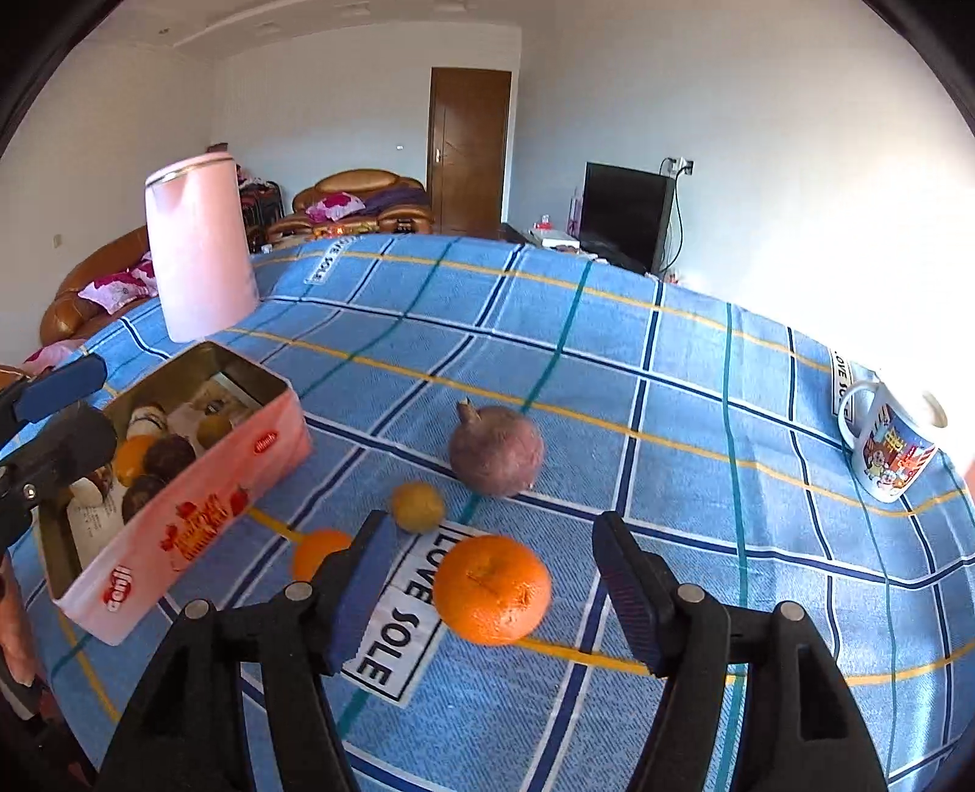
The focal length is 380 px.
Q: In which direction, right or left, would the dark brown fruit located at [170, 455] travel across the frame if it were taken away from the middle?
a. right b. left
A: b. left
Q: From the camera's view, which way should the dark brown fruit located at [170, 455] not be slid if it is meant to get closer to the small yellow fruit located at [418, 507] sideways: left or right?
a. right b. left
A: b. left
